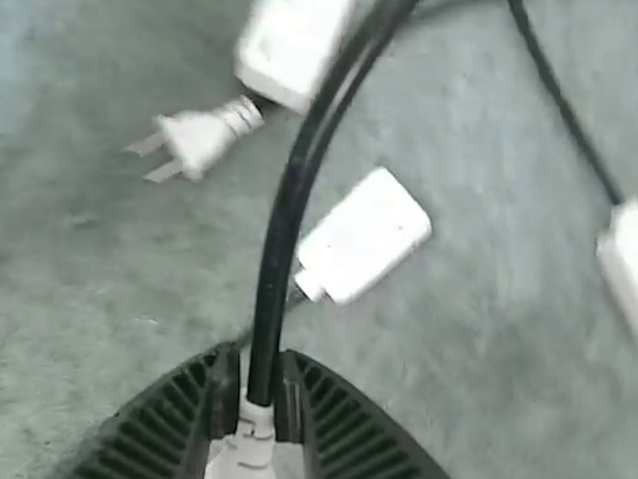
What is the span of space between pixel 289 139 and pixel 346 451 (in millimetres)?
175

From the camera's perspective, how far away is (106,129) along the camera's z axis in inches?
9.59

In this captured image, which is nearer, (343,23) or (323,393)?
(323,393)

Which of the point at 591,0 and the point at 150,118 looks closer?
the point at 150,118

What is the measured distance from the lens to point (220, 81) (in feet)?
0.820

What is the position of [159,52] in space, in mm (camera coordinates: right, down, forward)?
(-65, -76, 247)

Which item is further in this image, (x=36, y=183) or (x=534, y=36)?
(x=534, y=36)

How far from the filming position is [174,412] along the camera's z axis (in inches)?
4.07

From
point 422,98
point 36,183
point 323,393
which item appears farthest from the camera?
point 422,98

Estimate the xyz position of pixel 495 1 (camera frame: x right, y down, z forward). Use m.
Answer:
(0.076, -0.102, 0.265)

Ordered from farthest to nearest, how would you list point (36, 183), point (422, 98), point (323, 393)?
point (422, 98), point (36, 183), point (323, 393)

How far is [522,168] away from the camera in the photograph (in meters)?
0.267

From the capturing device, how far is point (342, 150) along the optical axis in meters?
0.257

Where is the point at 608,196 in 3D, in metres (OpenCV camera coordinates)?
(0.128, -0.019, 0.272)

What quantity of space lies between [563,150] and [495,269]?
0.060 meters

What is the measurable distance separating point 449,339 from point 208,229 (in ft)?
0.377

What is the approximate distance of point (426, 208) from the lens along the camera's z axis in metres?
0.261

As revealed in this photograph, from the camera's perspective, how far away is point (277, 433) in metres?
0.119

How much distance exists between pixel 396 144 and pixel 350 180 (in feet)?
0.083

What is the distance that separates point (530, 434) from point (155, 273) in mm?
179

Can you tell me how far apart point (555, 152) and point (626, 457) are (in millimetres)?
142

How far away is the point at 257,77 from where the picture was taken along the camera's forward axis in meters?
0.229

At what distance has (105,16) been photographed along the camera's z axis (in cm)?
24.4
